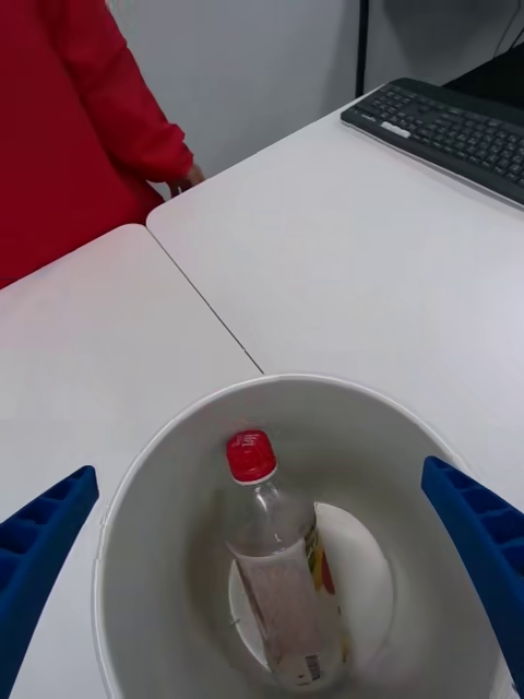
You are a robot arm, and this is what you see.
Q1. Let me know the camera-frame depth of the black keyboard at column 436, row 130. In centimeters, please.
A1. The black keyboard at column 436, row 130 sits about 70.7 cm away.

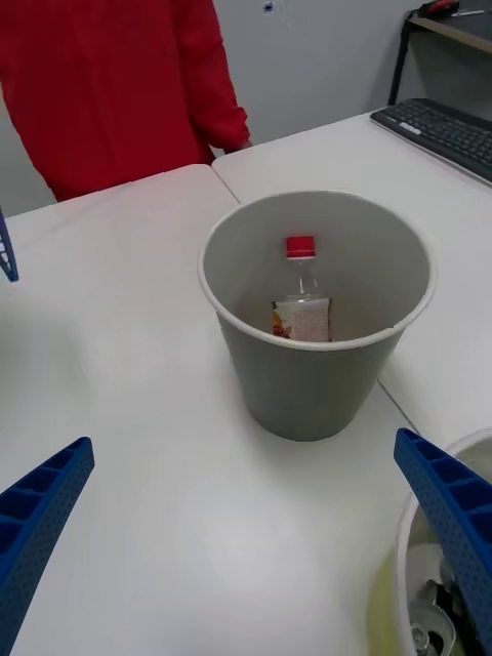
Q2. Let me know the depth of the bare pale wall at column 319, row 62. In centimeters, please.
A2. The bare pale wall at column 319, row 62 sits about 163.9 cm away.

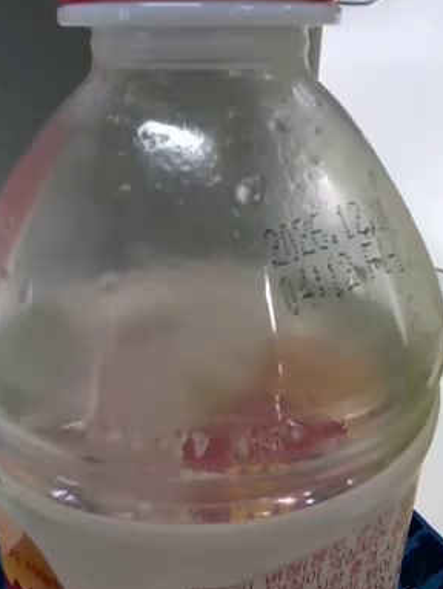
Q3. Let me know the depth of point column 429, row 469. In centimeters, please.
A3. Point column 429, row 469 sits about 25.3 cm away.

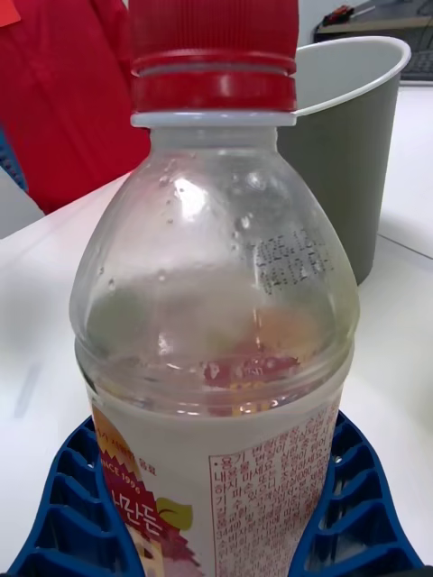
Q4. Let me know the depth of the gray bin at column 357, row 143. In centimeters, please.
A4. The gray bin at column 357, row 143 sits about 28.5 cm away.

